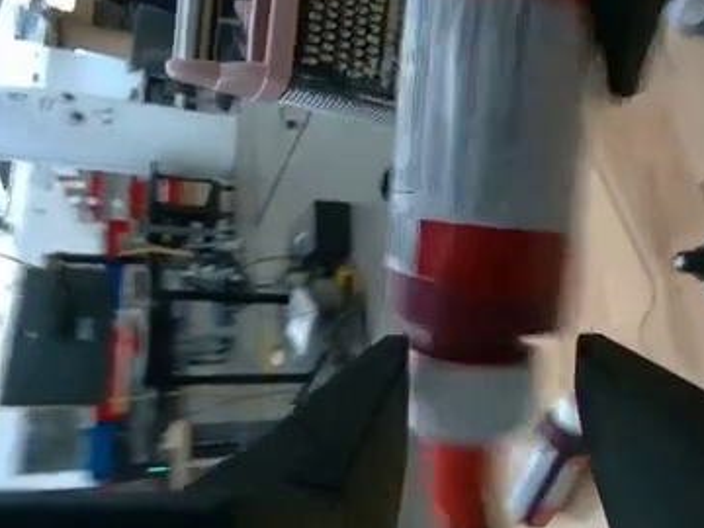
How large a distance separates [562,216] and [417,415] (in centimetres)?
4.1

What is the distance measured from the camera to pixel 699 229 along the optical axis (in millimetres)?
313

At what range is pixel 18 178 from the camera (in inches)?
195.65

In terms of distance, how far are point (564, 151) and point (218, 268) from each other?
12.385 ft

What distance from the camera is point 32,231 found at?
4955mm

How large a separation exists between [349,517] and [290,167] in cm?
465.7

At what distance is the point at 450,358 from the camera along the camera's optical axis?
100mm

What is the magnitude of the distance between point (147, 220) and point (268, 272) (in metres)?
1.663

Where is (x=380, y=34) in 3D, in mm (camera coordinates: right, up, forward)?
(19, 148, 405)

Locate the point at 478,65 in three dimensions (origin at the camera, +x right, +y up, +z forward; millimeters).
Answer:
(19, 30, 94)

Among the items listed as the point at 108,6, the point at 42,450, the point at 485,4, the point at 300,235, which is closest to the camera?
the point at 485,4

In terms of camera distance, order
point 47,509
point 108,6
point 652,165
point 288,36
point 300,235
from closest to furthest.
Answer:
point 47,509
point 652,165
point 288,36
point 300,235
point 108,6

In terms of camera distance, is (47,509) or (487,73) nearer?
(47,509)

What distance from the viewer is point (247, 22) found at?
0.411m

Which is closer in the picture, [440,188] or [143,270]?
[440,188]

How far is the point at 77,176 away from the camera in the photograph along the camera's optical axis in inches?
202.05

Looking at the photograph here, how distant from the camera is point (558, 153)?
99 mm

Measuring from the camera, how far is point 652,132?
349mm

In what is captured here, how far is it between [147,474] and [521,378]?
3198 mm

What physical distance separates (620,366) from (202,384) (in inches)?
135.36

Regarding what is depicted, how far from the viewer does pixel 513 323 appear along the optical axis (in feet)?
0.327

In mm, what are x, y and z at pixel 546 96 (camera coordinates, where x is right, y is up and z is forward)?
(31, 26, 96)
